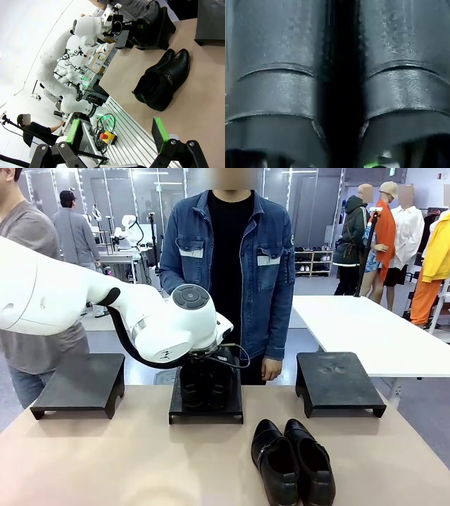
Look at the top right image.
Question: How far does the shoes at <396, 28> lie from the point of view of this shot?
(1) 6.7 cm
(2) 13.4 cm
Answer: (2) 13.4 cm

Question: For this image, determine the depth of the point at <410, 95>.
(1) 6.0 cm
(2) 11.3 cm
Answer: (2) 11.3 cm

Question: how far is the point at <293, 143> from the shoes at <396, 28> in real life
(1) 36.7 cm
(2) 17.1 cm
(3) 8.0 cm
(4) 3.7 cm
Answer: (3) 8.0 cm

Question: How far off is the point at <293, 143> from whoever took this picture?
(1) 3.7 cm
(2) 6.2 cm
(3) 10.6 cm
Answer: (3) 10.6 cm

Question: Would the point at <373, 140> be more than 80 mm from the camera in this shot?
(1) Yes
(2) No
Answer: (1) Yes

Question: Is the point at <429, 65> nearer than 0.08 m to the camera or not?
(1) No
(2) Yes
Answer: (1) No

